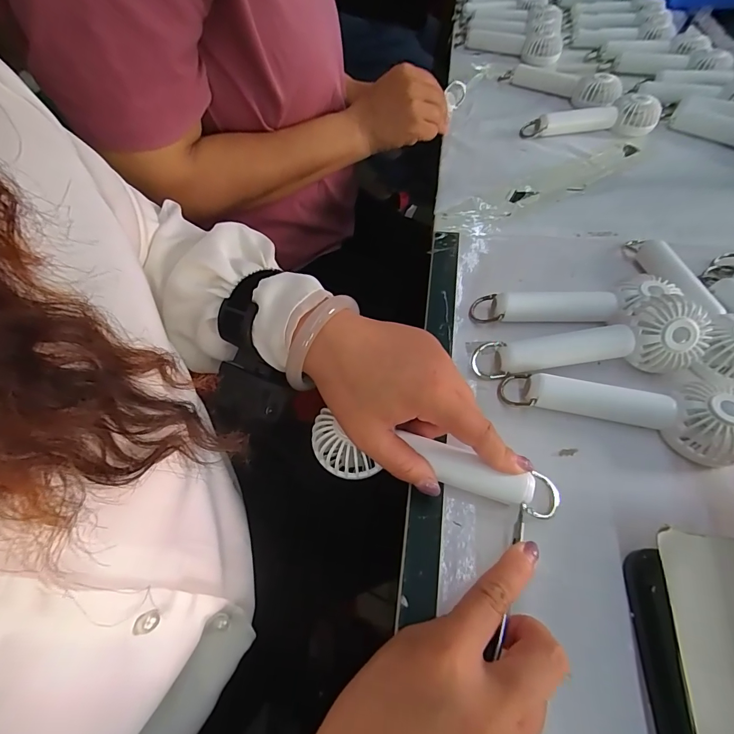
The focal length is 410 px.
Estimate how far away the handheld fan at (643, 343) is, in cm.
30.8
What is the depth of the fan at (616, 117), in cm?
50.5
